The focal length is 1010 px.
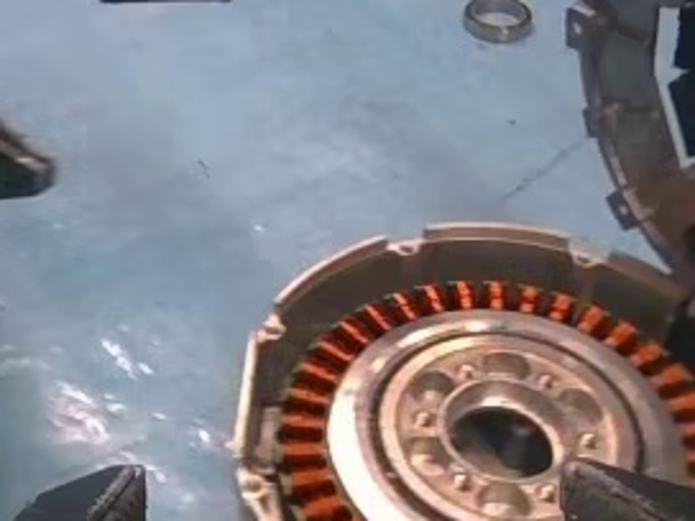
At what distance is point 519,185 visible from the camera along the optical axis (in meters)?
0.267

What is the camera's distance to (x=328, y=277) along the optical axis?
196mm

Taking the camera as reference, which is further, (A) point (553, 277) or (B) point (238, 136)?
(B) point (238, 136)

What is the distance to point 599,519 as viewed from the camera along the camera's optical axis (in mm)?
98

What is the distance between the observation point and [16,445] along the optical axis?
199 millimetres

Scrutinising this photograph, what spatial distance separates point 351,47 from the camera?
31.2 centimetres

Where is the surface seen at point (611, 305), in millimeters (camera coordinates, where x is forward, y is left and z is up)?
(205, -52, -9)

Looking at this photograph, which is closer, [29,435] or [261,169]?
[29,435]

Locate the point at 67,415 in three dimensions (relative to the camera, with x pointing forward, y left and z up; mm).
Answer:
(206, 59, -32)

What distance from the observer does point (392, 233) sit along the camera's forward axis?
0.252 m

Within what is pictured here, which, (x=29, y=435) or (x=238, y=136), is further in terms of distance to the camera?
(x=238, y=136)

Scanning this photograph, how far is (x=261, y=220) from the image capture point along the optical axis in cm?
25.2

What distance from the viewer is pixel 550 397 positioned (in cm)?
18.2

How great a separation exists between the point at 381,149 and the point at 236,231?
0.050 m

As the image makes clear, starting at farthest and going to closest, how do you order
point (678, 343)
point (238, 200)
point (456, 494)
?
point (238, 200)
point (678, 343)
point (456, 494)

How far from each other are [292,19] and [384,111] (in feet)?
0.178

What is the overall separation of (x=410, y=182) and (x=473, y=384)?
93 mm

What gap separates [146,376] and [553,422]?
8.6cm

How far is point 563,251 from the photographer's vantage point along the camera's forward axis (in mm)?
205

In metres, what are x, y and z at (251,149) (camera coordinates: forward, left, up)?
(0.272, 0.026, 0.029)

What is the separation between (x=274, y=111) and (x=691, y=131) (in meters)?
0.131

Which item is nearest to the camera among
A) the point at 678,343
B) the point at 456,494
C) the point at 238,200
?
the point at 456,494

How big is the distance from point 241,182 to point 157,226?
0.086ft
